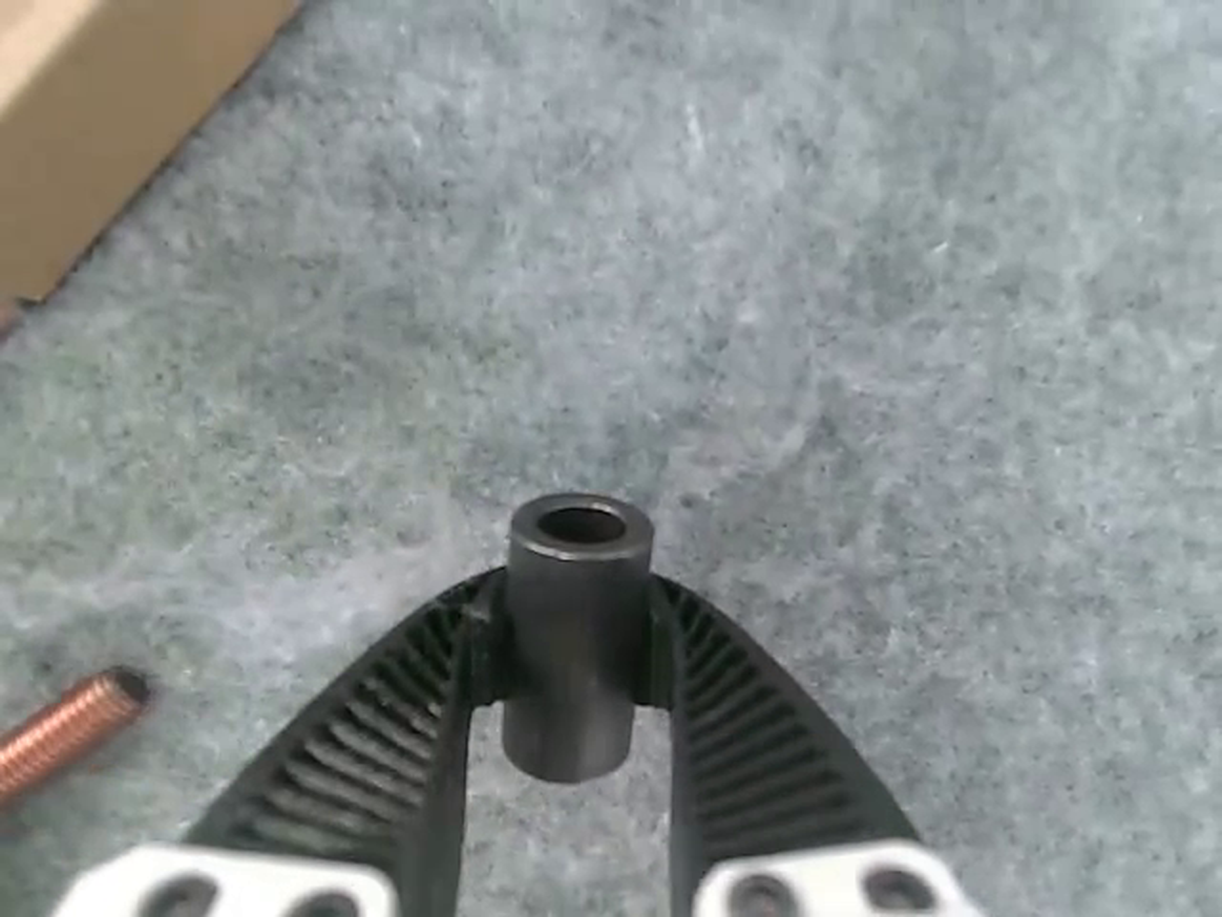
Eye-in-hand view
Prompt: Can I get the width of the black cylindrical sleeve located at (577, 660) (mm)? Number only.
Response: 19

Prompt: Measure the black cylindrical sleeve located at (577, 660) for me, longest side. Measure in mm. Number only.
Response: 40

Prompt: Where along the depth axis is the black cylindrical sleeve located at (577, 660), counting from the camera (mm)? Number only.
Response: 114

